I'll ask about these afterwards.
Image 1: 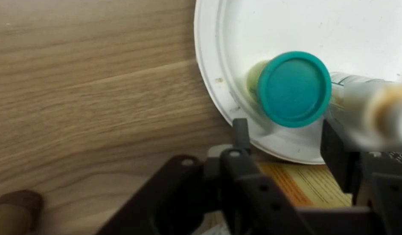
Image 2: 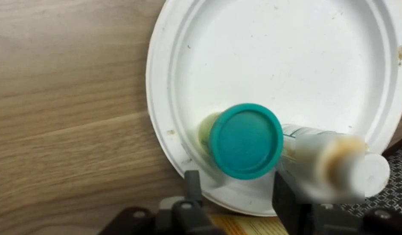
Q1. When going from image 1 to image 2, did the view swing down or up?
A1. up

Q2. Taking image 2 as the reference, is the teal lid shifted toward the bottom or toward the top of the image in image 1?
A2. toward the top

